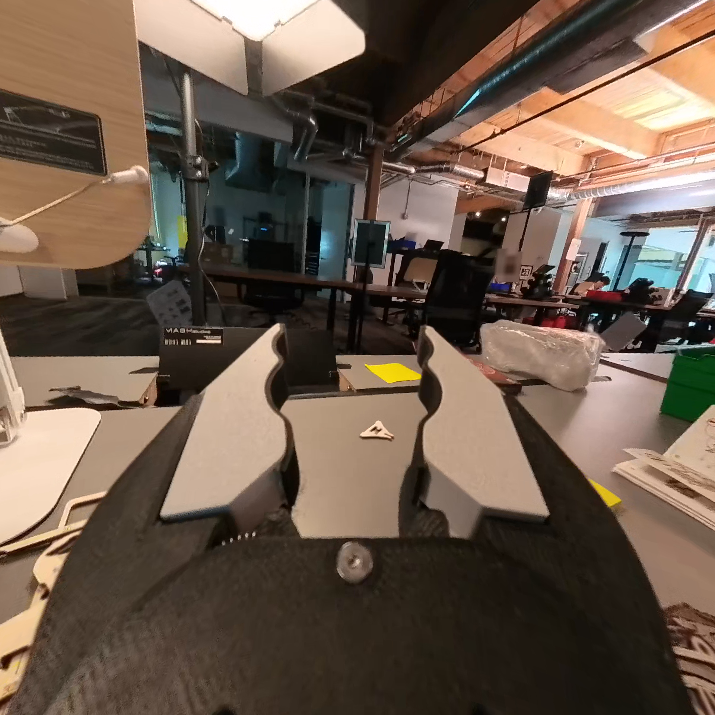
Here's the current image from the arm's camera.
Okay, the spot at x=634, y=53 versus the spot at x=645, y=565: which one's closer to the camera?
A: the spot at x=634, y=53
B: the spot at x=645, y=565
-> B
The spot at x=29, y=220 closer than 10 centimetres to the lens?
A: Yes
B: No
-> B
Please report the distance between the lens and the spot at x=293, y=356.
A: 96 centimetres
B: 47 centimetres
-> B
